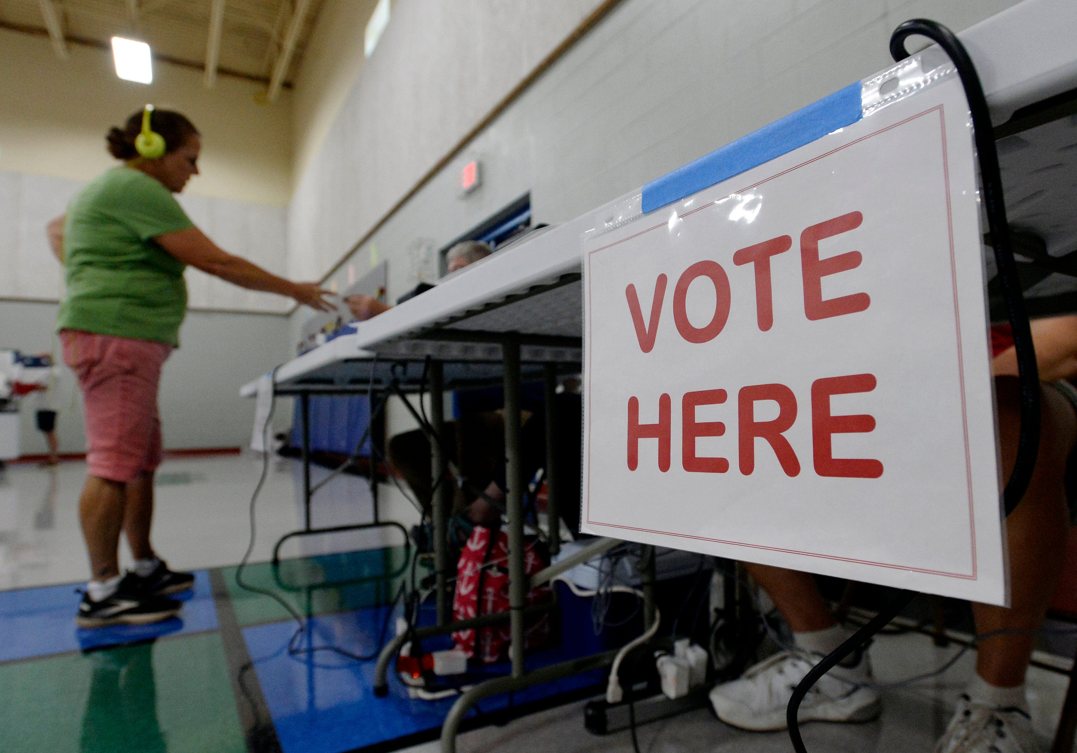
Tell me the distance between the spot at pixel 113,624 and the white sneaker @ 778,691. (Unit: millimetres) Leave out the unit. 1157
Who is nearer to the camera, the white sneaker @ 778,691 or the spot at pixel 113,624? white sneaker @ 778,691
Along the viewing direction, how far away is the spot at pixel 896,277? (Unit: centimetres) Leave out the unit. 41
